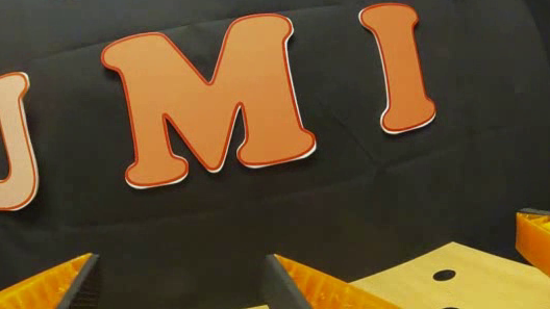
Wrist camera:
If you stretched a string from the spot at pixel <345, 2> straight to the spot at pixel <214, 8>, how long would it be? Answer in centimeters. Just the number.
29.9

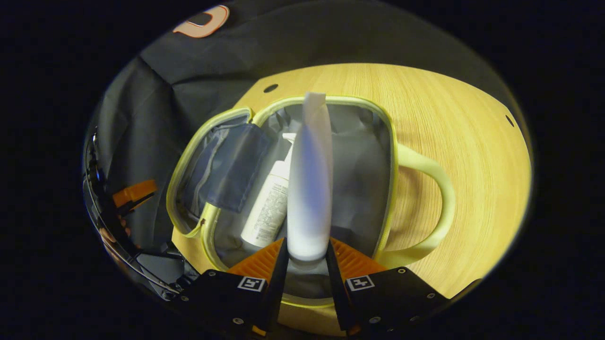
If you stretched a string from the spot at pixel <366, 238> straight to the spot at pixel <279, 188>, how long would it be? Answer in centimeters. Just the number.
13.0

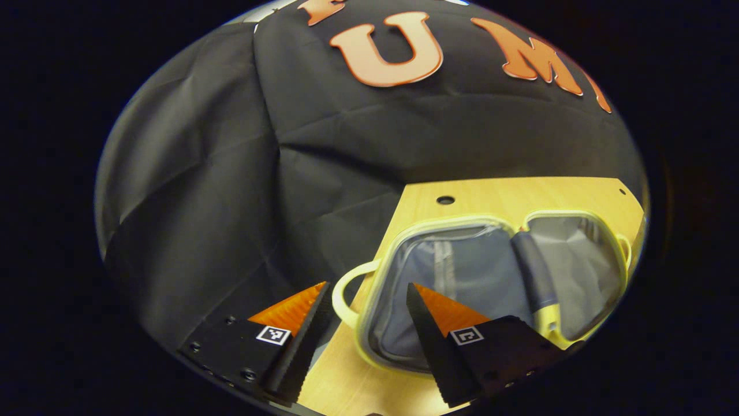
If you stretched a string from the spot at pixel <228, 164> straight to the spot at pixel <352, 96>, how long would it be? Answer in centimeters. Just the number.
44.7

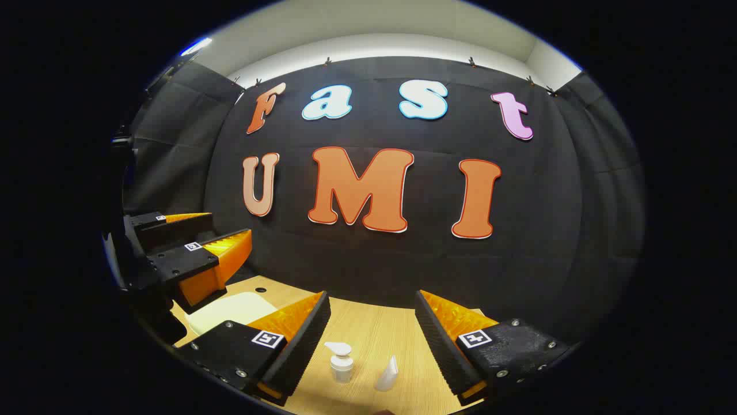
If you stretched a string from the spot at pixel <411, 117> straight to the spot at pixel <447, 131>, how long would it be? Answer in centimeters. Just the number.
13.8

